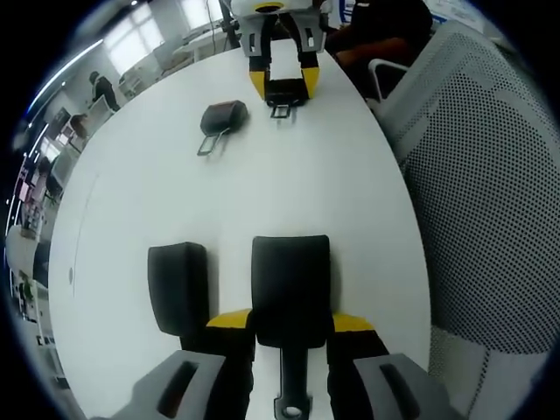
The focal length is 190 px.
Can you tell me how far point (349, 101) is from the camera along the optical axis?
0.645 ft

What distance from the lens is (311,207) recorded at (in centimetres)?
15.0

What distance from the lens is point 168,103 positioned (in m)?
0.26

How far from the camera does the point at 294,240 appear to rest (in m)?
0.11

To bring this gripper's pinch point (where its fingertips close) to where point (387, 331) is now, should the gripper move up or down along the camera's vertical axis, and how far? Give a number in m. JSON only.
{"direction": "down", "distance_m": 0.024}

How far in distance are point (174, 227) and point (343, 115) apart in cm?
22.0

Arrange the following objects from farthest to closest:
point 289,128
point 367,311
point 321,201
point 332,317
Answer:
point 289,128 > point 321,201 > point 367,311 > point 332,317

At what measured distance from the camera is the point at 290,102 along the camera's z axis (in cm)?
19.5

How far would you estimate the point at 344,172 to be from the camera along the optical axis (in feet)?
0.52

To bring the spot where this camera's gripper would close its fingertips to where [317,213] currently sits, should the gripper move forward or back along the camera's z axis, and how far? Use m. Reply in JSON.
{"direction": "forward", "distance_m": 0.032}

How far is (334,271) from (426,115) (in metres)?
0.18

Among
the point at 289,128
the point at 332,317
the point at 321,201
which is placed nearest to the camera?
the point at 332,317

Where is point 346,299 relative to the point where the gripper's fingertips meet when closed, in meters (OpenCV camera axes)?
(0.039, -0.003, 0.007)

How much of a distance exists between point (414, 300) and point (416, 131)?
167mm

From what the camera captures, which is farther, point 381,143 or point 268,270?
point 381,143

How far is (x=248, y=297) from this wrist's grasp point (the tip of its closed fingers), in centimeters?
3.7

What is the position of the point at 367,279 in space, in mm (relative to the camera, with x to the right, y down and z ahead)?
(60, 42, 126)

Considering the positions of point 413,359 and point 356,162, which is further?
point 356,162

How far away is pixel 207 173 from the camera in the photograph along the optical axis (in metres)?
0.17

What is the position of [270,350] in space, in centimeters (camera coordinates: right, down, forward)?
(-1.3, 9.5, 11.5)

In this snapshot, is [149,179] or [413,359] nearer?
[413,359]

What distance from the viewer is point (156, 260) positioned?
121 mm

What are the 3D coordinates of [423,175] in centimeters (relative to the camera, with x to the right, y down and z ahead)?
(13.7, -4.8, 14.8)

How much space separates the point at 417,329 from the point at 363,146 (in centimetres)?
17.8

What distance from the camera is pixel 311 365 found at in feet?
0.35

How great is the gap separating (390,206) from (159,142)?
12.18 inches

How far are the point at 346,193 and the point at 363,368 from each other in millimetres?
131
